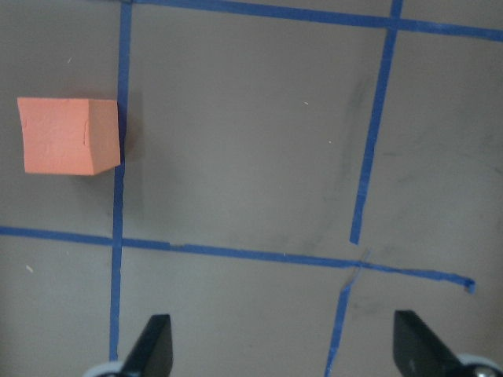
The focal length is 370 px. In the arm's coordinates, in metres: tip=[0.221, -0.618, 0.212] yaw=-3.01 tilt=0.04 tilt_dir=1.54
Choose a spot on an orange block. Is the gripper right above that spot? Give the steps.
Orange block: pixel (71, 133)
Spot straight below the gripper: (268, 215)
Offset right in the image ~ -0.159 m
Offset up in the image ~ 0.087 m
Image right, in the arm's axes = (cos(yaw), sin(yaw)) = (cos(-3.01), sin(-3.01)) = (-0.991, -0.131)
Image up, in the arm's axes = (-sin(yaw), cos(yaw)) = (0.131, -0.991)
Move = offset right * image right + offset up * image up = -0.159 * (-0.991, -0.131) + 0.087 * (0.131, -0.991) = (0.169, -0.065) m
Target = tip + move = (0.221, -0.618) + (0.169, -0.065) = (0.390, -0.683) m
Distance to move = sqrt(0.169**2 + (-0.065)**2) = 0.181 m
Lined up (within 0.02 m)? 0.181 >= 0.02, so no
